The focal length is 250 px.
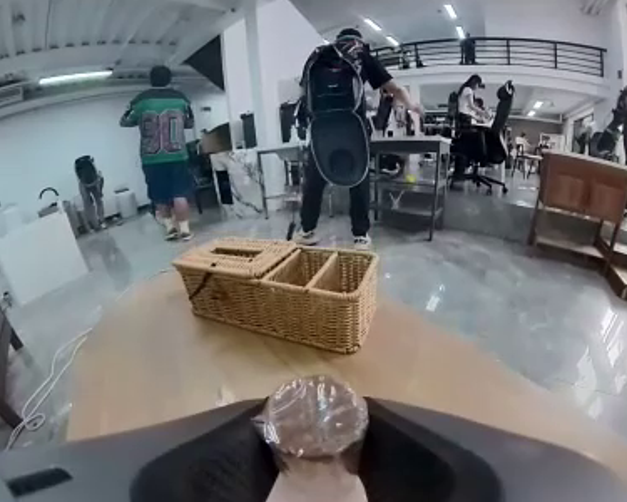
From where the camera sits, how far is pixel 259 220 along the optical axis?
115.77 inches

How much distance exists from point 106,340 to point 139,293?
0.545 feet

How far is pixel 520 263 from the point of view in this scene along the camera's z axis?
4.867 ft

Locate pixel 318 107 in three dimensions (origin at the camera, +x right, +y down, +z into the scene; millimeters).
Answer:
(28, -868, 1450)

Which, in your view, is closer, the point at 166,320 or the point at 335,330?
the point at 335,330

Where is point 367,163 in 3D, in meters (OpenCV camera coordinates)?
(0.322, -0.538, 1.499)

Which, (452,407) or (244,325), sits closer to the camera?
(452,407)

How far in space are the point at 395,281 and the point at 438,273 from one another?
0.31 metres

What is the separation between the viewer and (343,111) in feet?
4.68

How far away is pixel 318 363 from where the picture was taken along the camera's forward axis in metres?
0.30

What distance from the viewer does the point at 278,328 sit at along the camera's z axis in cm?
34.9

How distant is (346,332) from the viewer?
0.30m

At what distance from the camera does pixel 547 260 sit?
1.49 meters

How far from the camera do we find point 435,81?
6547 mm

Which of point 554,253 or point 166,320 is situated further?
point 554,253

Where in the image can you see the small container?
(313, 417)

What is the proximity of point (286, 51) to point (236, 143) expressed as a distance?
1554 millimetres

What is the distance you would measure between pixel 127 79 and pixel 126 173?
2.01 meters
